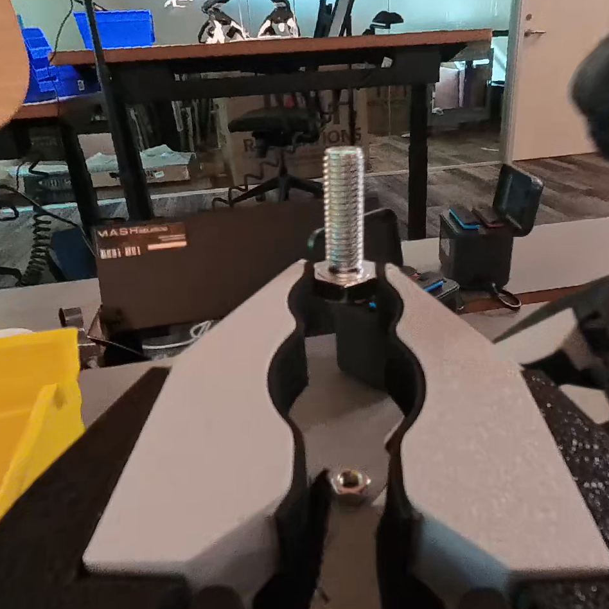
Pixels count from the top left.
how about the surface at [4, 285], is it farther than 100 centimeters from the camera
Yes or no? Yes
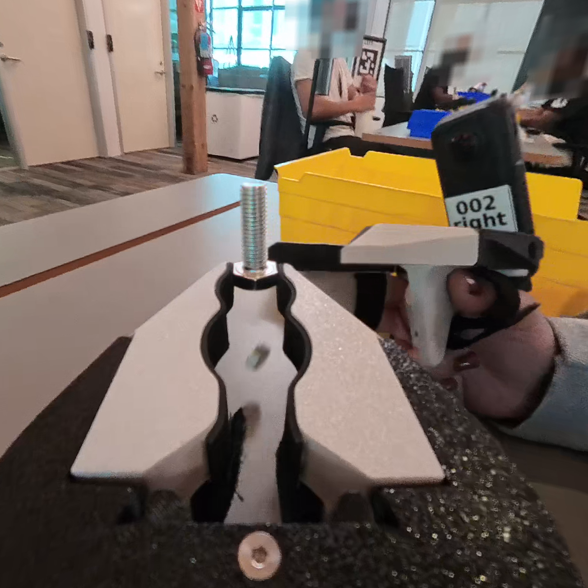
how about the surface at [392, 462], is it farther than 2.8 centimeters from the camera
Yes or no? Yes
